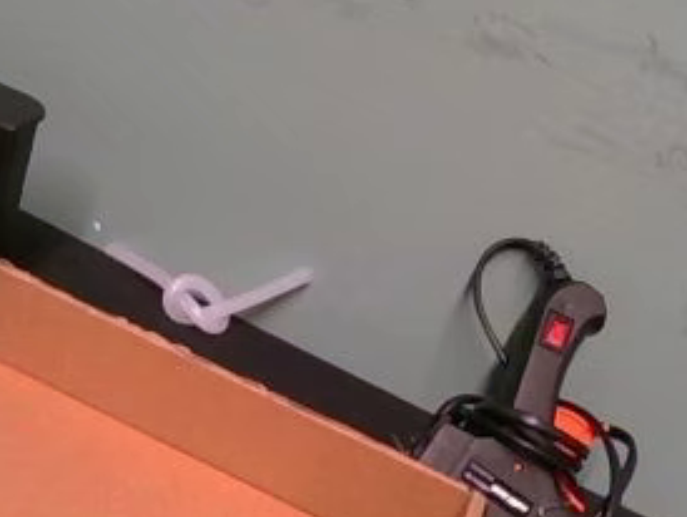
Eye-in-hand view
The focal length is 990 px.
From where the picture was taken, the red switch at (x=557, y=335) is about 36.9 cm away.
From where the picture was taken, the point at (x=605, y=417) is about 41.3 cm away.
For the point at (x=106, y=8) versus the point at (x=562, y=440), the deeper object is the point at (x=106, y=8).
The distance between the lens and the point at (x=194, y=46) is 42.7 cm.
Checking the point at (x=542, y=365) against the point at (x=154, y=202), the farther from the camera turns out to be the point at (x=154, y=202).
